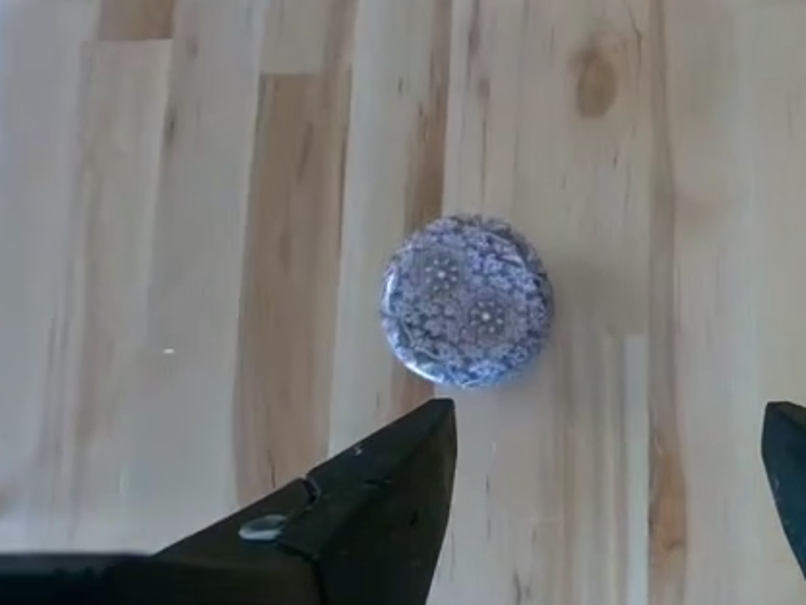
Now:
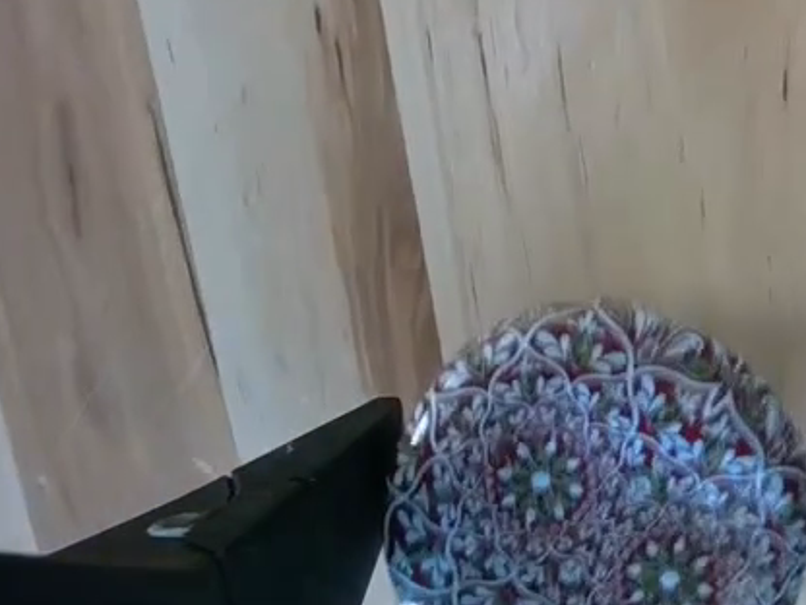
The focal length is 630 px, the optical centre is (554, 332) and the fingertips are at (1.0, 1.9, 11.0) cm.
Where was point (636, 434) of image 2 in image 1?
[477, 257]
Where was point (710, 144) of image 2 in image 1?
[577, 180]
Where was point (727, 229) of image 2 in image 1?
[579, 216]
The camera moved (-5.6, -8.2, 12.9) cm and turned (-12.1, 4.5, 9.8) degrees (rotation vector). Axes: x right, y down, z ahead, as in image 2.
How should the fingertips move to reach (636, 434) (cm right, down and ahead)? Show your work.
Same point in image 1: (477, 257)
Lens distortion: small
Corrected for the turn = (477, 257) rotated by (12.1, -4.5, -9.8) degrees = (397, 135)
Shift in y = 135 − 434 = -299 px
Pixels from centre = 135 − 332 = -197 px
Depth = (focal length × move down − pixels from centre × move ahead) ÷ shift = (630 × (-8.2) − (-197) × 12.9) ÷ (-299) = (-5166 − (-2541.3)) ÷ (-299) = -2624.7 ÷ (-299) = 8.8 cm
Right of the camera = (x − centre x) × depth ÷ focal length = (636 − 554) × 8.8 ÷ 630 = 1.1 cm
Down from the camera = (y − centre y) × depth ÷ focal length = (434 − 332) × 8.8 ÷ 630 = 1.4 cm
Offset = (right, down, depth) − fingertips = (1.1, 1.4, 8.8) − (1.0, 1.9, 11.0) = (0.1, -0.5, -2.2) cm
Between the fingers? maybe
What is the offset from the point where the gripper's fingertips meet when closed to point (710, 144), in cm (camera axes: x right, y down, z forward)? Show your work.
Same point in image 1: (577, 180)
Lens distortion: small
Corrected for the turn = (577, 180) rotated by (12.1, -4.5, -9.8) degrees = (487, 32)
Shift in x = 487 − 710 = -223 px
Pixels from centre = 487 − 554 = -67 px
Depth = (focal length × move right − pixels from centre × move ahead) ÷ shift = (630 × (-5.6) − (-67) × 12.9) ÷ (-223) = (-3528 − (-864.3)) ÷ (-223) = -2663.7 ÷ (-223) = 11.9 cm
Right of the camera = (x − centre x) × depth ÷ focal length = (710 − 554) × 11.9 ÷ 630 = 2.9 cm
Down from the camera = (y − centre y) × depth ÷ focal length = (144 − 332) × 11.9 ÷ 630 = -3.6 cm
Offset = (right, down, depth) − fingertips = (2.9, -3.6, 11.9) − (1.0, 1.9, 11.0) = (1.9, -5.5, 0.9) cm
Between the fingers? no
